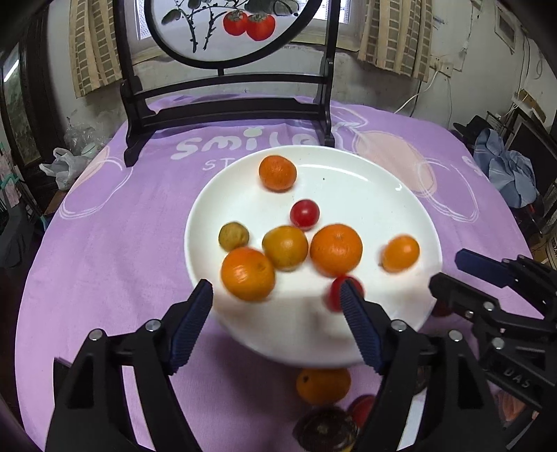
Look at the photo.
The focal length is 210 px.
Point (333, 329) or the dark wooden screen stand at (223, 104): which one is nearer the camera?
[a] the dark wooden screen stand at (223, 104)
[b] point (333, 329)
b

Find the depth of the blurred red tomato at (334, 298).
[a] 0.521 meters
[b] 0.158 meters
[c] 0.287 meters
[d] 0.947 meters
b

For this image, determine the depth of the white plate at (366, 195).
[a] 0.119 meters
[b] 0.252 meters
b

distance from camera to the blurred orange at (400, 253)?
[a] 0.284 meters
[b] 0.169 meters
b

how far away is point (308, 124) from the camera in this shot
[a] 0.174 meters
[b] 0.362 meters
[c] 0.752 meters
b

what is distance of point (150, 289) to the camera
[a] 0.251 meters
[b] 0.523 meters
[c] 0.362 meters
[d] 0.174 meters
d

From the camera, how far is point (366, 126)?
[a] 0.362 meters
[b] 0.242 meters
a

